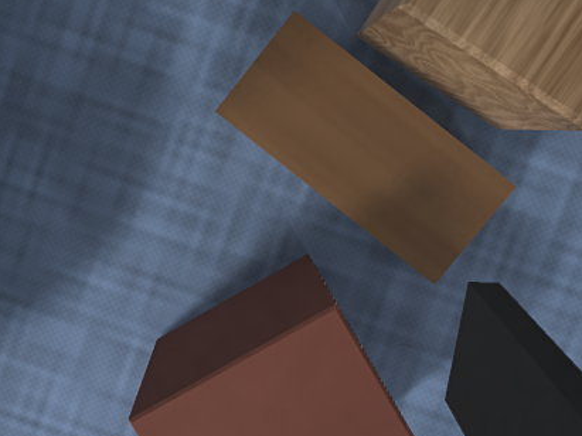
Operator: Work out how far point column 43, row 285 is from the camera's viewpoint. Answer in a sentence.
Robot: It's 0.152 m away.
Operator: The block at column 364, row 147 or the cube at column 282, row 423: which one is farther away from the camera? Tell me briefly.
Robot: Farther: the block
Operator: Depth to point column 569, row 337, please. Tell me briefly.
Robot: 0.166 m from the camera.
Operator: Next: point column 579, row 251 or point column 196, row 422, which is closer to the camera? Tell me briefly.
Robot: point column 196, row 422
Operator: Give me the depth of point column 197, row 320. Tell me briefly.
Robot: Estimated at 0.152 m.
